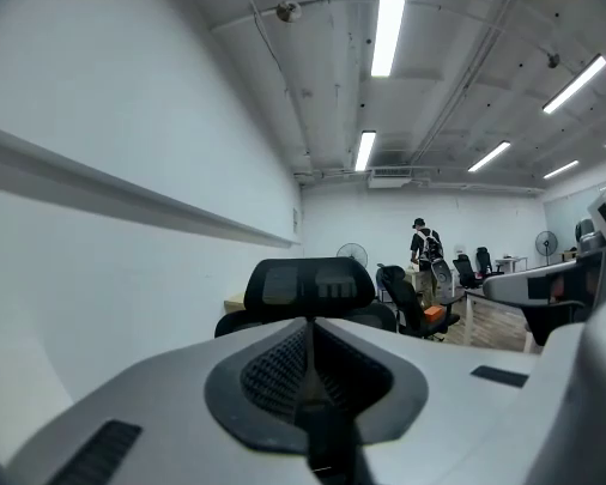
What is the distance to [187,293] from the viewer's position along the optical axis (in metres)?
1.147

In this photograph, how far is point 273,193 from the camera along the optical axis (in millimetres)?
2538

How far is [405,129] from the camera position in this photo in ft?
8.587

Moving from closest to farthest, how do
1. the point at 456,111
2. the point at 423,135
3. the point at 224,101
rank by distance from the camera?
the point at 224,101 < the point at 456,111 < the point at 423,135

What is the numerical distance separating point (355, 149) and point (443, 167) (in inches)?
79.52

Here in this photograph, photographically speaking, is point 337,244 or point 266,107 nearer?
point 266,107

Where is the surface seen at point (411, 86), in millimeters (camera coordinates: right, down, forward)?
(1463, -2075, 1705)

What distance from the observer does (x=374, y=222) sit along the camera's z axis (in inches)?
160.19

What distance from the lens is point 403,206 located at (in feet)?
13.027

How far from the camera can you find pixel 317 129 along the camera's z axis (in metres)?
2.657

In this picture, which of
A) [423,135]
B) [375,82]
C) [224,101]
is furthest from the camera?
[423,135]

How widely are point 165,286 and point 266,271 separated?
3.015 ft

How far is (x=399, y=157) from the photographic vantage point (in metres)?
3.476

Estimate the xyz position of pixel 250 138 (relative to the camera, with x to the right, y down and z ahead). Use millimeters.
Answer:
(-598, -1179, 1822)

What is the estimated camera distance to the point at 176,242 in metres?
1.072

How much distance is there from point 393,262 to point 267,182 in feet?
10.768

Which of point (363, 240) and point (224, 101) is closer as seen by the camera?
point (224, 101)

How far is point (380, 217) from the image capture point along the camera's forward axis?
4.053 m

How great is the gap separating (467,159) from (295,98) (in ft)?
14.584

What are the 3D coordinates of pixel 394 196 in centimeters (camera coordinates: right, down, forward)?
(223.3, -109.2, 402.5)

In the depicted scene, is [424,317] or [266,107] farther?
[266,107]

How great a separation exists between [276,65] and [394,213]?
3.798 m

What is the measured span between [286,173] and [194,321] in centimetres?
285.0
